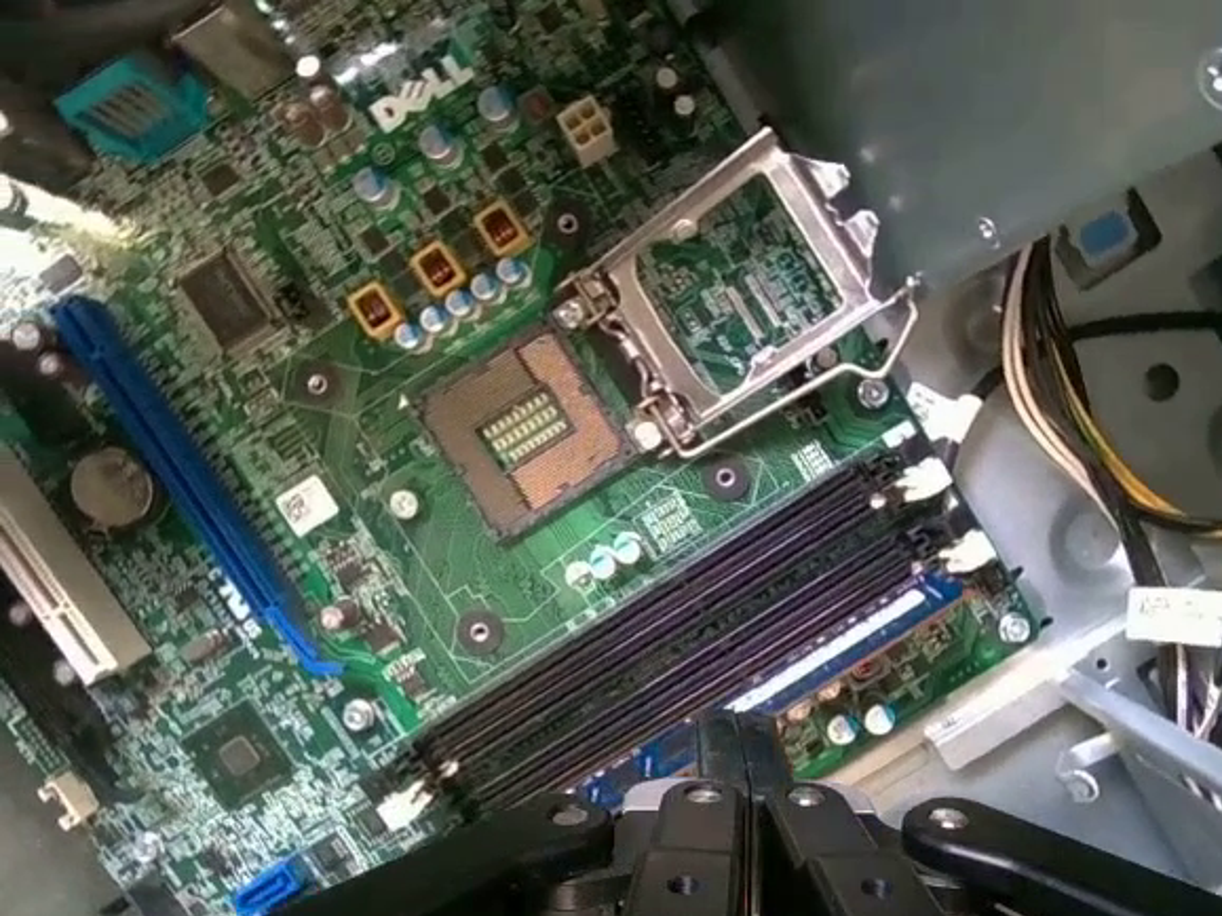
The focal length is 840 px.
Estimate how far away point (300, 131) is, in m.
0.204
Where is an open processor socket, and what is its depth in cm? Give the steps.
Position in the image: (518, 433)
Edges: (483, 363), (567, 501)
Size in the image = √((567 − 483)² + (501 − 363)²) = 162 px
Actual size ≈ 4.0 cm
Depth = focal length × actual size ÷ size in the image = 840 × 4.0 ÷ 162 = 20.7 cm
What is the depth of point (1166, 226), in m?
0.220
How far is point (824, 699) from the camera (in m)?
0.218
